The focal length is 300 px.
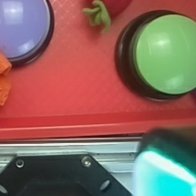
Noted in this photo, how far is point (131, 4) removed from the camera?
308 mm

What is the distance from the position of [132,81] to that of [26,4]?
123mm

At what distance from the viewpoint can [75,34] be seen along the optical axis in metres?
0.30

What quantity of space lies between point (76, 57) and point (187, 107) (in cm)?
12.3

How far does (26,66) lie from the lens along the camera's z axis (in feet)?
0.94

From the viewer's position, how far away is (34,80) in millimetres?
289

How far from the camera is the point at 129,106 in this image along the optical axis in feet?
1.03

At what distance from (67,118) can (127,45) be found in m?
0.09

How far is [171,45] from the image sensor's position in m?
0.28

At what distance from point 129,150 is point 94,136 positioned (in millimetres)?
36

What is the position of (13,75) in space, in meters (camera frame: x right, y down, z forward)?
(-0.080, -0.021, 0.284)

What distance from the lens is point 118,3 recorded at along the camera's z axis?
26.9 cm

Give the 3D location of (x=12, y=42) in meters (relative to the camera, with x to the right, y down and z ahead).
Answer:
(-0.073, -0.048, 0.255)

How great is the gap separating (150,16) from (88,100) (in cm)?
9.8

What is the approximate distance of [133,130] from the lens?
0.30 meters

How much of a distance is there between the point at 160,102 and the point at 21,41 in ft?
0.49

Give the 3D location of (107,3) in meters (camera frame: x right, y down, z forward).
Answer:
(0.009, -0.082, 0.264)

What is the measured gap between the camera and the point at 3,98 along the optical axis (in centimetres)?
26.3
